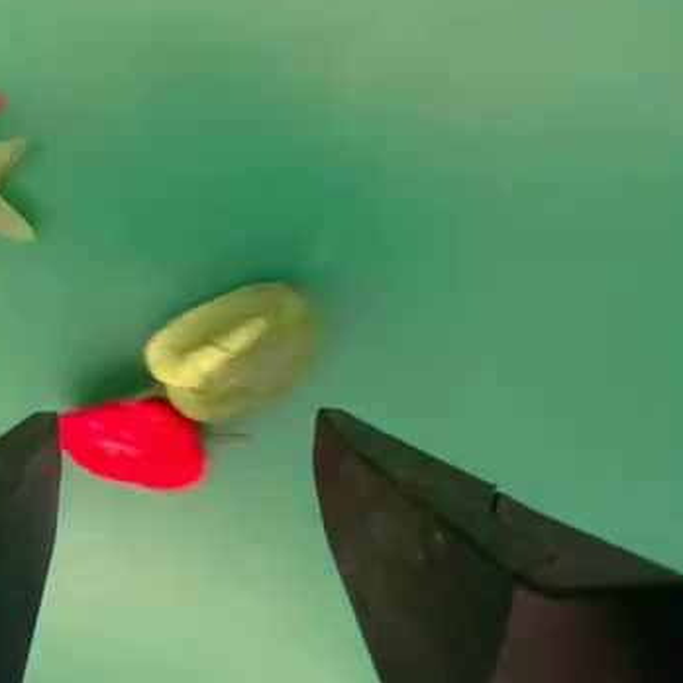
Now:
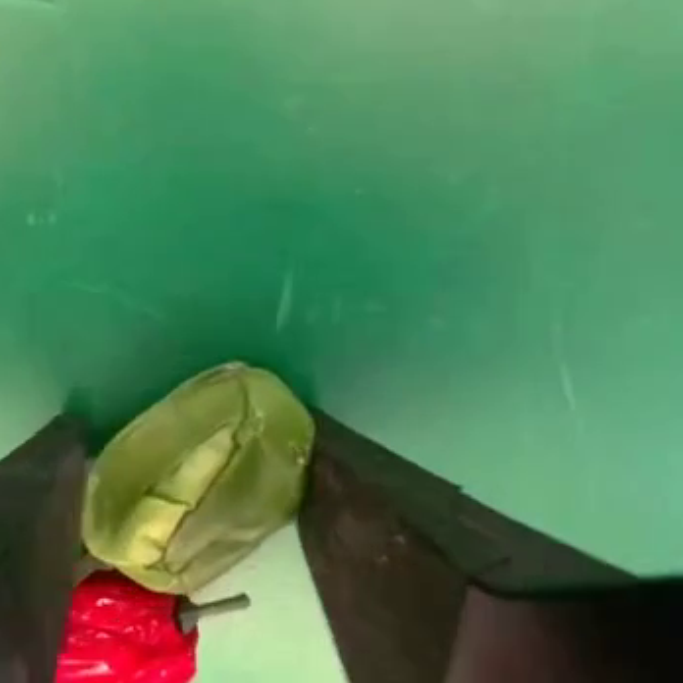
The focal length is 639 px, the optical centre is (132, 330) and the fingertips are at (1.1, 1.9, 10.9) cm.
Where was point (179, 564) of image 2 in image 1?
[214, 394]
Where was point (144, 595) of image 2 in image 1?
[178, 418]
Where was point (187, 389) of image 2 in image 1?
[242, 293]
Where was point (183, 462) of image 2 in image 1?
[231, 330]
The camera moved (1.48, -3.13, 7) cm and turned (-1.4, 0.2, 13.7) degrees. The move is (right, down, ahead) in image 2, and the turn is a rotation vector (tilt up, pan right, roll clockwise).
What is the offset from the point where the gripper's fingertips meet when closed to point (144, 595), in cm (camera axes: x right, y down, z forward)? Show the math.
Same point in image 1: (178, 418)
Lens distortion: small
Corrected for the turn = (178, 418) rotated by (1.4, -0.2, -13.7) degrees = (193, 389)
Disparity in y = 389 - 595 = -206 px
Pixels from centre = 389 - 330 = 59 px
Depth = (focal length * move down - pixels from centre * move ahead) / disparity = (639 * (-3.13) - 59 * 7) / (-206) = (-2000.07 - 413) / (-206) = -2413.07 / (-206) = 11.7 cm
Right of the camera = (x - centre x) * depth / focal length = (144 - 132) * 11.7 / 639 = 0.2 cm
Down from the camera = (y - centre y) * depth / focal length = (595 - 330) * 11.7 / 639 = 4.9 cm
From the fingertips = (right, down, depth) - fingertips = (0.2, 4.9, 11.7) - (1.1, 1.9, 10.9) = (-0.9, 3.0, 0.8) cm
Between the fingers? no
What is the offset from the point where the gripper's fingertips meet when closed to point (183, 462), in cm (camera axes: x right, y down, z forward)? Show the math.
Same point in image 1: (231, 330)
Lens distortion: small
Corrected for the turn = (231, 330) rotated by (1.4, -0.2, -13.7) degrees = (224, 291)
Disparity in y = 291 - 462 = -171 px
Pixels from centre = 291 - 330 = -39 px
Depth = (focal length * move down - pixels from centre * move ahead) / disparity = (639 * (-3.13) - (-39) * 7) / (-171) = (-2000.07 - (-273)) / (-171) = -1727.07 / (-171) = 10.1 cm
Right of the camera = (x - centre x) * depth / focal length = (183 - 132) * 10.1 / 639 = 0.8 cm
Down from the camera = (y - centre y) * depth / focal length = (462 - 330) * 10.1 / 639 = 2.1 cm
From the fingertips = (right, down, depth) - fingertips = (0.8, 2.1, 10.1) - (1.1, 1.9, 10.9) = (-0.3, 0.2, -0.8) cm
Between the fingers? yes
